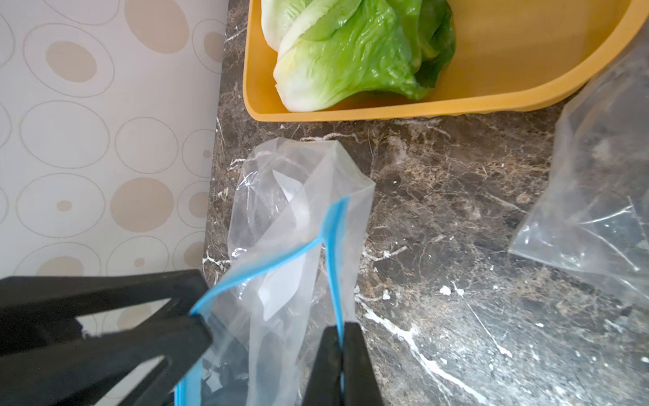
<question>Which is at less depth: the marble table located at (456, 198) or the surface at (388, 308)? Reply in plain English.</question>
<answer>Checking the marble table located at (456, 198) against the surface at (388, 308), the one with less depth is the marble table located at (456, 198).</answer>
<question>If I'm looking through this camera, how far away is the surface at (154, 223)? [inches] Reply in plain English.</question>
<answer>From where the picture was taken, the surface at (154, 223) is about 22.9 in away.</answer>
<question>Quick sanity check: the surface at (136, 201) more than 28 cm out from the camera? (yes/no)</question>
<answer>yes</answer>
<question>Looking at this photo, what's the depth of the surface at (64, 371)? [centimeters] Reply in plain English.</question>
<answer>Measured from the camera, the surface at (64, 371) is 9.0 cm away.</answer>
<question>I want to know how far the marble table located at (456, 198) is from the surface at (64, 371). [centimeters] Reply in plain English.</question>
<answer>Taking depth into account, the marble table located at (456, 198) and the surface at (64, 371) are 24.4 cm apart.</answer>
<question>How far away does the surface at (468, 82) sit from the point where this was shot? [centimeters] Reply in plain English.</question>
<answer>Looking through the camera, the surface at (468, 82) is about 21.3 cm away.</answer>
